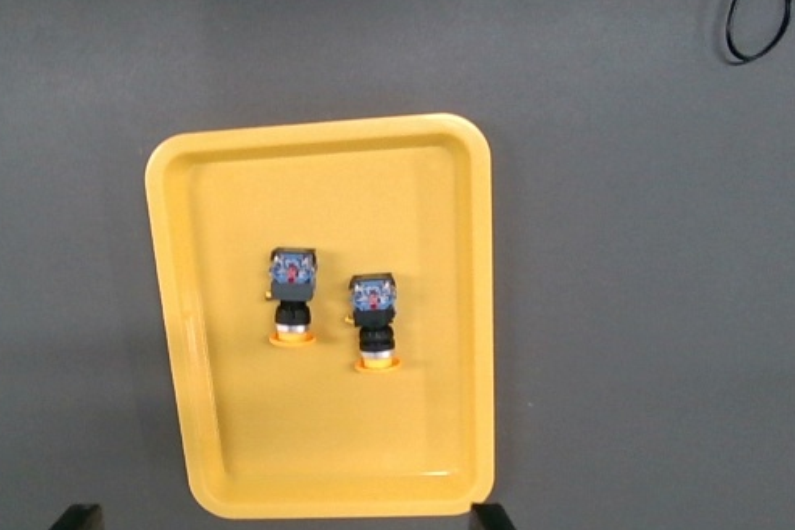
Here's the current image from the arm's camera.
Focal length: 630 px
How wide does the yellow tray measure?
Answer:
0.263 metres
